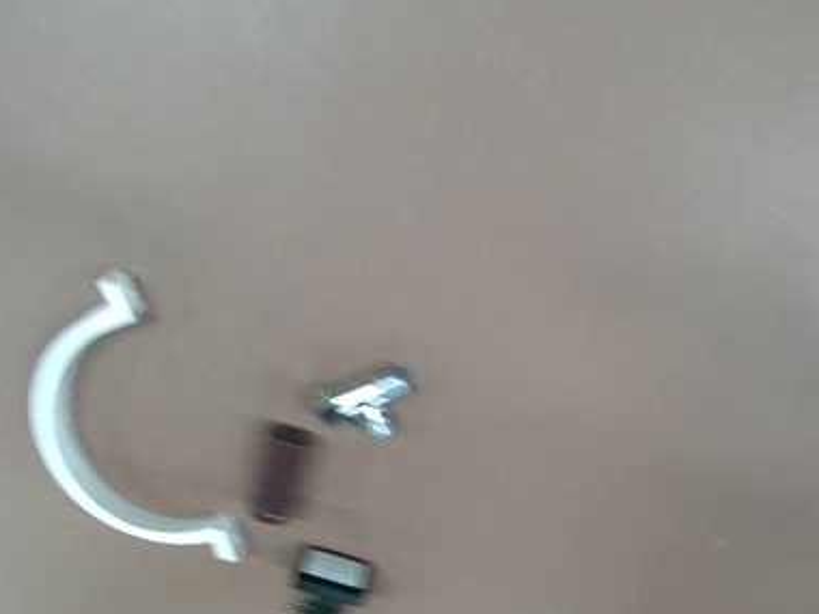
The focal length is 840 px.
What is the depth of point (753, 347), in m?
0.54
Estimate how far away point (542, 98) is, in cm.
48.8
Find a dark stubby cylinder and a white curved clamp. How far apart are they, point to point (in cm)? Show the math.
Dark stubby cylinder: pixel (283, 472), depth ≈ 54.2 cm
White curved clamp: pixel (52, 406), depth ≈ 53.2 cm
Offset in the image plane ≈ 15.2 cm
Depth offset = 54.2 - 53.2 = 1.0 cm
Total distance = √(offset in the image plane² + depth offset²) = √(15.2² + 1.0²) = 15.2 cm
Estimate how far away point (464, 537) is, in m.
0.58
